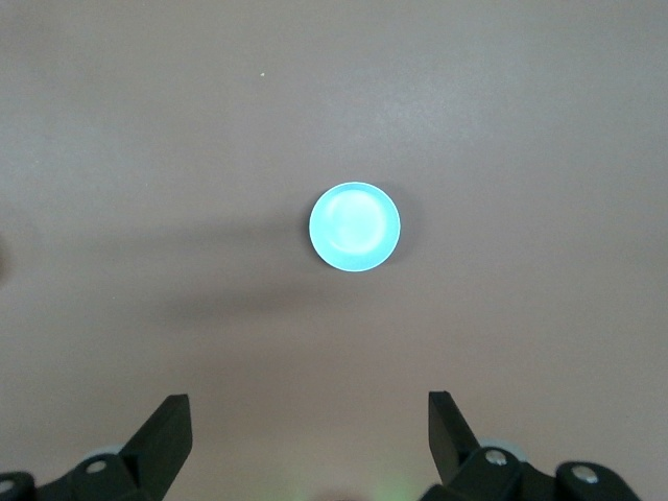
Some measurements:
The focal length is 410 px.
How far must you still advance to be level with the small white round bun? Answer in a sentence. I don't see any small white round bun in this image.
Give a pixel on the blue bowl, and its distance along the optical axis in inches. (355, 227), 22.7 inches
